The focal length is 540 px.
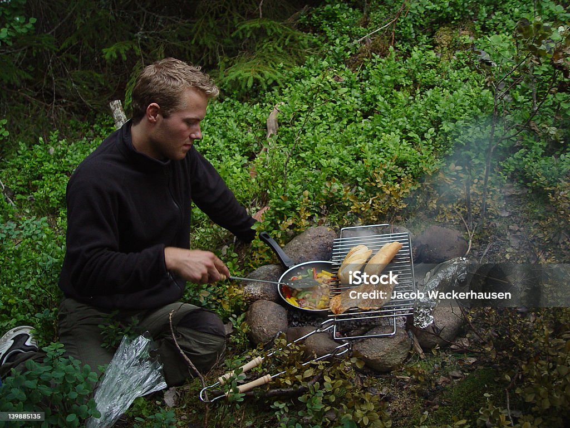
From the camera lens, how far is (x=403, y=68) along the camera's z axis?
591 cm

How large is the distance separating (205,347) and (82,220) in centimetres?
113

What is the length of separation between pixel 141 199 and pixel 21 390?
4.14 feet

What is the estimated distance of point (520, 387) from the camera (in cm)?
282

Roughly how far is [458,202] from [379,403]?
196 centimetres

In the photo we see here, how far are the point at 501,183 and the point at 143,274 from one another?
2940 mm

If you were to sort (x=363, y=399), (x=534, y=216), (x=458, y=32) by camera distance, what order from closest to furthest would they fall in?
(x=363, y=399)
(x=534, y=216)
(x=458, y=32)

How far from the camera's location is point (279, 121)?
5.80 m

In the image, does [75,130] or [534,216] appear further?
[75,130]

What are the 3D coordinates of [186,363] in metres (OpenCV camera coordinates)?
(-0.64, 0.97, 3.53)

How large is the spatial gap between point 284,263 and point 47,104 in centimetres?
445

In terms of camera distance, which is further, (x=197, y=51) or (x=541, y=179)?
(x=197, y=51)

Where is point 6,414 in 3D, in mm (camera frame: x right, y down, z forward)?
(-1248, 901, 2443)

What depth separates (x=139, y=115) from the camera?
3.36m

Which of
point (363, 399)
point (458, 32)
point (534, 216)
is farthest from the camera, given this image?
point (458, 32)

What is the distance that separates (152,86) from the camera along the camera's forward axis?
3234 mm

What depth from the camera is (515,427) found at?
8.31ft

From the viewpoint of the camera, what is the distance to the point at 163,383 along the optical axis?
3.41 metres

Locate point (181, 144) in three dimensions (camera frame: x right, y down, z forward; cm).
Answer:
(-63, -43, 333)

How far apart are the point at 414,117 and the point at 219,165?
6.29 ft

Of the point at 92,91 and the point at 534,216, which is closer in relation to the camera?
the point at 534,216

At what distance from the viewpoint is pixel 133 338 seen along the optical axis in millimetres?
3408

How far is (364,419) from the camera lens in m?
2.78
